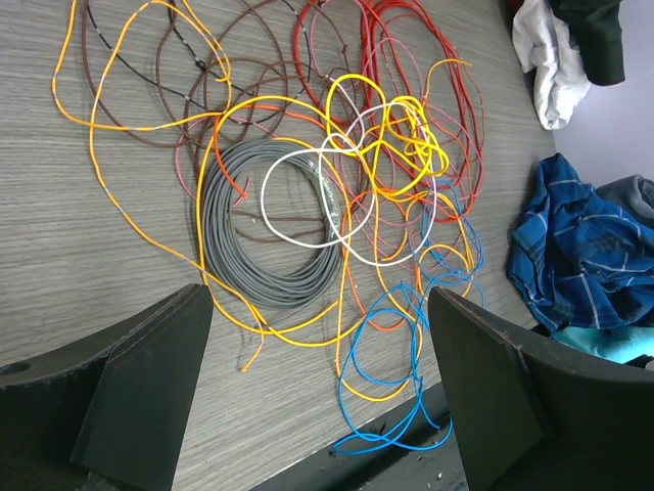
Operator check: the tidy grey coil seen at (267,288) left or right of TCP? Left
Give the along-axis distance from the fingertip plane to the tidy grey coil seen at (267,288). Roughly 7.1 cm
